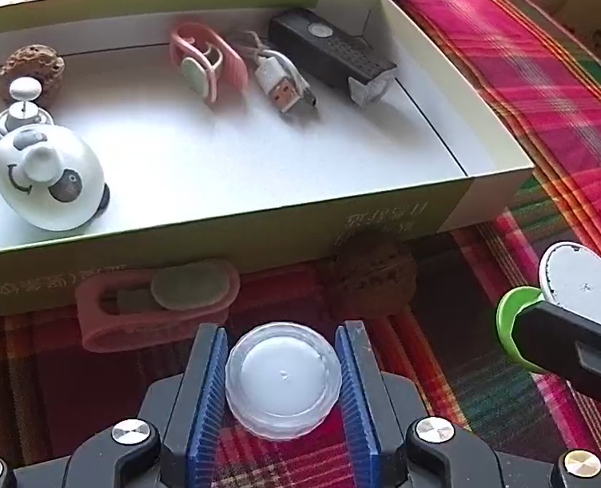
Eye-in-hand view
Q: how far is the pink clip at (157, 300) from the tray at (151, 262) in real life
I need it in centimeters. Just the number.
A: 1.2
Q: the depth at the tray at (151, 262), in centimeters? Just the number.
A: 13.9
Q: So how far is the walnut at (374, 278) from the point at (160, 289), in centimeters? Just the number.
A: 6.6
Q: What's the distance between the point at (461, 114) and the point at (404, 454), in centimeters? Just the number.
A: 17.9
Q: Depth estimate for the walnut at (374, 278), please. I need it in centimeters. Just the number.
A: 15.5
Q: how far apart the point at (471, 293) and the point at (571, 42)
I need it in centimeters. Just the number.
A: 33.6
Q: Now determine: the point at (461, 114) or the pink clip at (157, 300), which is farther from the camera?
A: point at (461, 114)
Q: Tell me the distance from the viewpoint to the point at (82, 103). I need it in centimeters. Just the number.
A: 19.9
